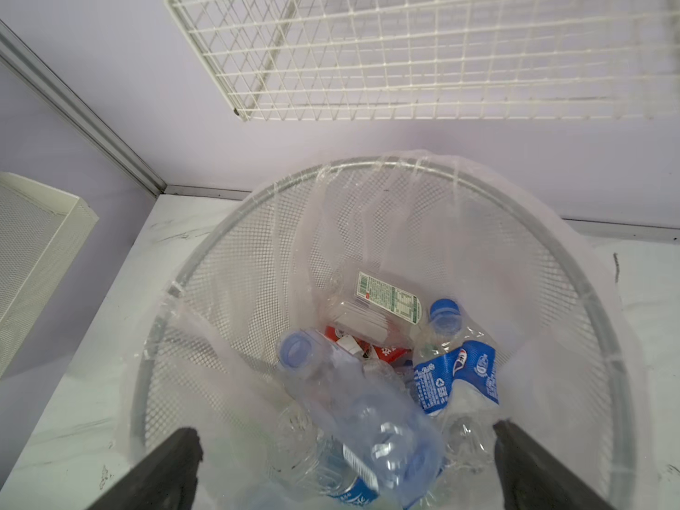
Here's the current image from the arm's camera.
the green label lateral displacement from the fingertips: Right by 61 millimetres
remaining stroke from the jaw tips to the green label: 208 millimetres
